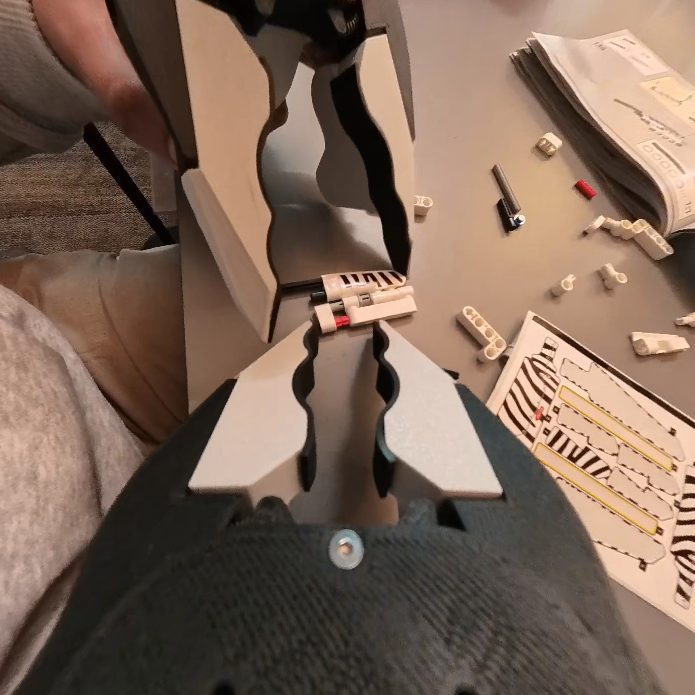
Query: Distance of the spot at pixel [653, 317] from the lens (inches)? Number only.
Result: 7.5
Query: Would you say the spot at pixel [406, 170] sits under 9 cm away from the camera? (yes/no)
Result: no
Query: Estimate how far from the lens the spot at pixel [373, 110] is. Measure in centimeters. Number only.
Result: 12.1
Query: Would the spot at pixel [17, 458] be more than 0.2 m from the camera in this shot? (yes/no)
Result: no
